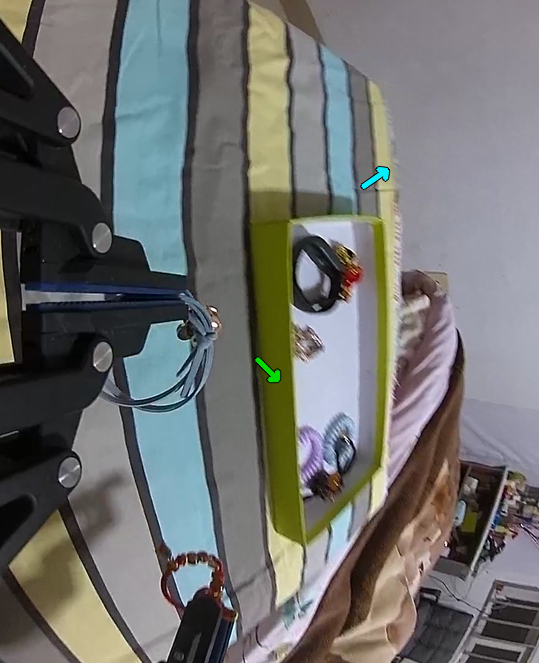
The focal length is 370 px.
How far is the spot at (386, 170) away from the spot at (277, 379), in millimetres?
291
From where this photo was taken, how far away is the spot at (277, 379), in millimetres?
258
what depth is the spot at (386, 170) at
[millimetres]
393
